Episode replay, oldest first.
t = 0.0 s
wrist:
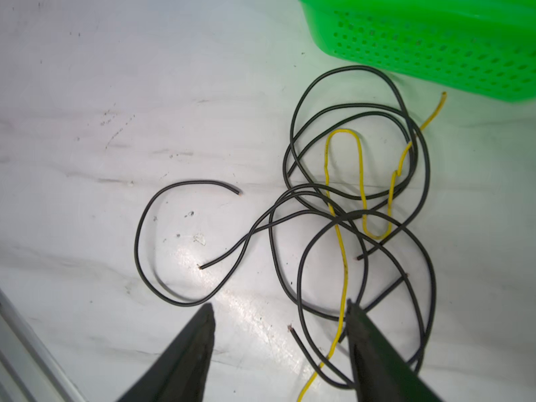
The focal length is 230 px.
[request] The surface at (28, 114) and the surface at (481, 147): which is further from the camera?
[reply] The surface at (28, 114)
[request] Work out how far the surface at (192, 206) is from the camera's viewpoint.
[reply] Around 9 inches
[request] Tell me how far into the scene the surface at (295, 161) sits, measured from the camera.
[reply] Around 8 inches
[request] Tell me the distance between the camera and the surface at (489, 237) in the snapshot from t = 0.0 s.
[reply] Around 6 inches
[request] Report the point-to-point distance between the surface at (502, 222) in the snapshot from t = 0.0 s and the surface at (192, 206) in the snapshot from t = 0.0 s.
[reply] Around 10 inches
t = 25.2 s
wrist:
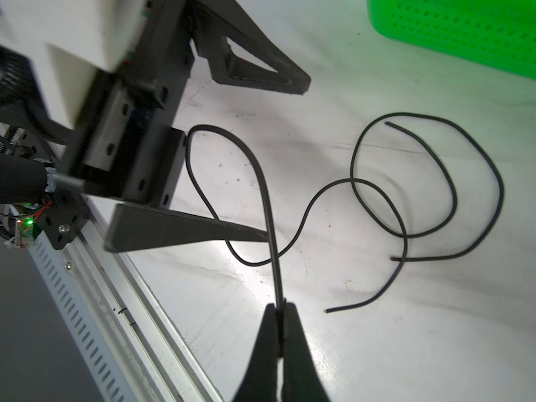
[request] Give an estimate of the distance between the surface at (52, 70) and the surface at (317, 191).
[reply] Around 8 inches
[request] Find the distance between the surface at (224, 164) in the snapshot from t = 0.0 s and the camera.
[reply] Around 9 inches
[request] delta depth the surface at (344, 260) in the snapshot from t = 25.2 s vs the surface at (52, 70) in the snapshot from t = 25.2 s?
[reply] Around 6 inches
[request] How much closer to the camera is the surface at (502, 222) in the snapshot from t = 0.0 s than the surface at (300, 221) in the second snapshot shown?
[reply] 3 inches
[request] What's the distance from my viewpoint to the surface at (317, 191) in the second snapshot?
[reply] Around 9 inches
